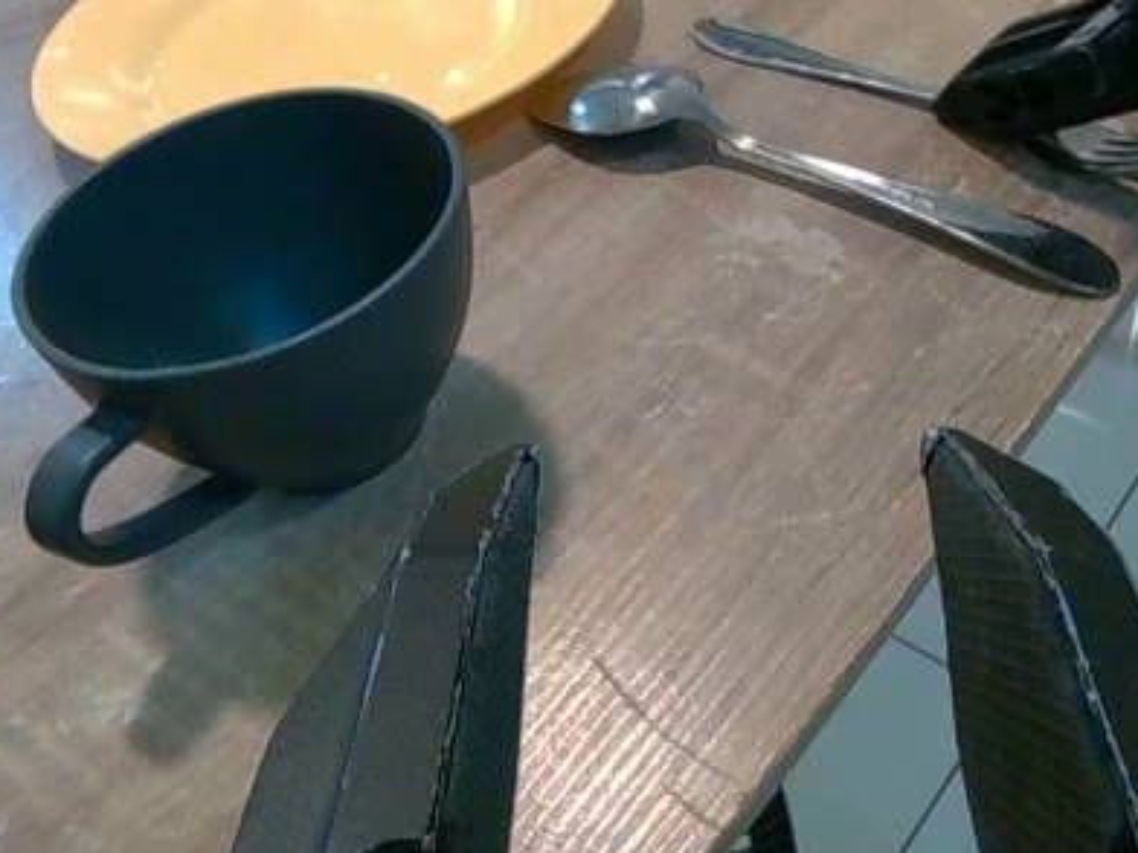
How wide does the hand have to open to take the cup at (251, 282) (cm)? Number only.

8.2

